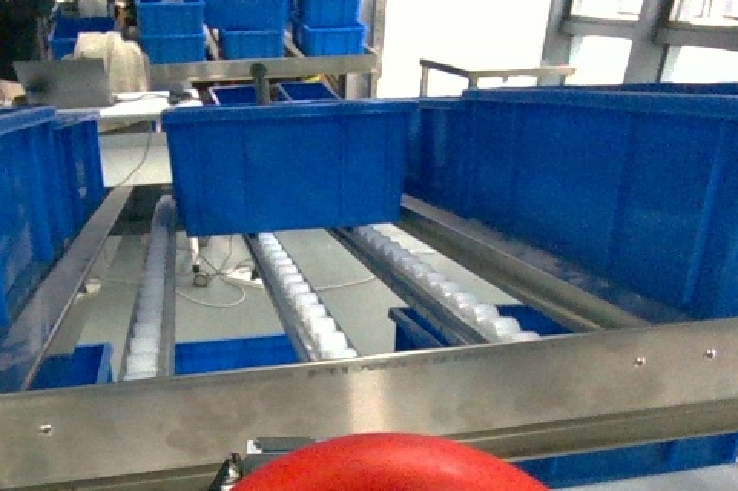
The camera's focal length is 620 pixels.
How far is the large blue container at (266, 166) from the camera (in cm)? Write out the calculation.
Actual size ≈ 32.2 cm
Endpoints: (174, 173), (403, 158)
Size in the image = √((403 - 174)² + (173 - 158)²) = 229 px
Depth = focal length · actual size / size in the image = 620 · 32.2 / 229 = 87.2 cm
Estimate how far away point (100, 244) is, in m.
0.76
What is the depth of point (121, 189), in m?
1.20
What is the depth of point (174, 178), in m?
0.86
